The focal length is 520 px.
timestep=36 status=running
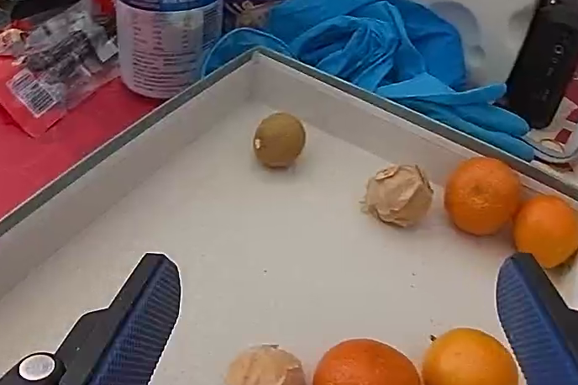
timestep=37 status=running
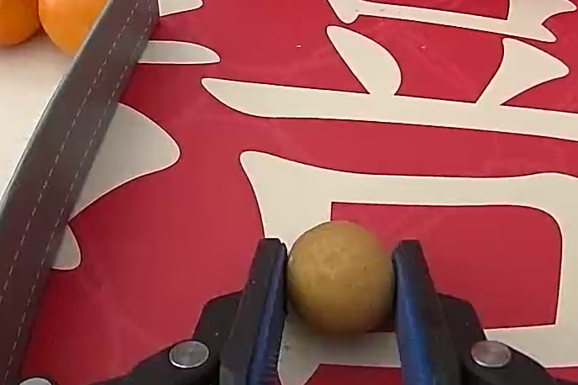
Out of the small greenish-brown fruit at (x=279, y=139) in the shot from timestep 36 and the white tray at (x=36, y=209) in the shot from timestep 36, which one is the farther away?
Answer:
the small greenish-brown fruit
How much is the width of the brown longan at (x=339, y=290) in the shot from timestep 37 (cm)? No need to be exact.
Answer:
2 cm
